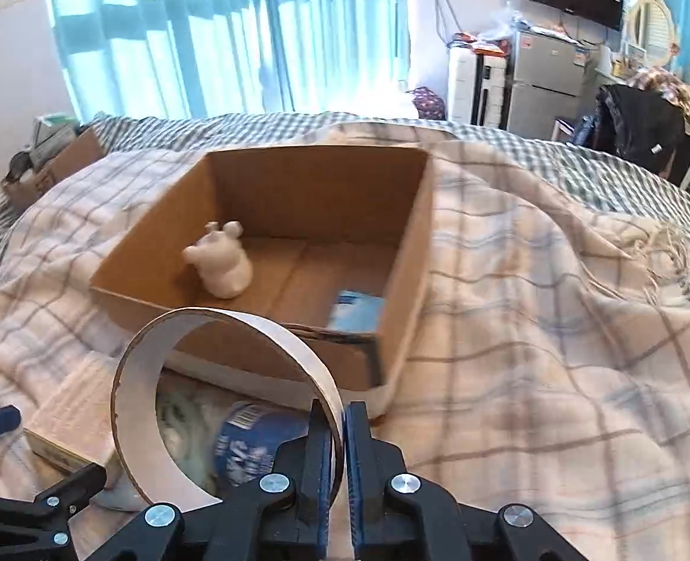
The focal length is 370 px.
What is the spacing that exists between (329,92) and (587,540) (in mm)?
2568

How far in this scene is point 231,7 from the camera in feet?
4.986

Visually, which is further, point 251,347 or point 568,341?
point 568,341

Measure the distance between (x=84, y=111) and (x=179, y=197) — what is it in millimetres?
980

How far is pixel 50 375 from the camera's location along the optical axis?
0.752ft

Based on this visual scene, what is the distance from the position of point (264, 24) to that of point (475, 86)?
1344mm

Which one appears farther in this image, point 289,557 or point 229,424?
point 229,424

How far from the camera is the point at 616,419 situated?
166 millimetres

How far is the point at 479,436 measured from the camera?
197 mm

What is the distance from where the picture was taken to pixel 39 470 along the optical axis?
0.162m

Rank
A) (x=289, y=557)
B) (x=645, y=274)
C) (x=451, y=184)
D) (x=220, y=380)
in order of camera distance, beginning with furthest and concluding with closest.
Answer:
1. (x=451, y=184)
2. (x=645, y=274)
3. (x=220, y=380)
4. (x=289, y=557)

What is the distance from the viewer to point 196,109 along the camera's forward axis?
1.494 meters

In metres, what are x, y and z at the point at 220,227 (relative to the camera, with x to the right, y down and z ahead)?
(-0.131, -0.058, 0.371)

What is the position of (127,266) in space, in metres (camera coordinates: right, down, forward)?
(-0.175, -0.015, 0.259)

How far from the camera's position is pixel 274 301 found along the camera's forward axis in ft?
1.074

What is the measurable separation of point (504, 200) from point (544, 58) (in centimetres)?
173.1

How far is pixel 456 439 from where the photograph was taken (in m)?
0.203

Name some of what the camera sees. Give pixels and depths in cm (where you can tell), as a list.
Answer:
- open brown cardboard box [416, 248]
- small white ceramic animal figurine [217, 263]: 31.0 cm
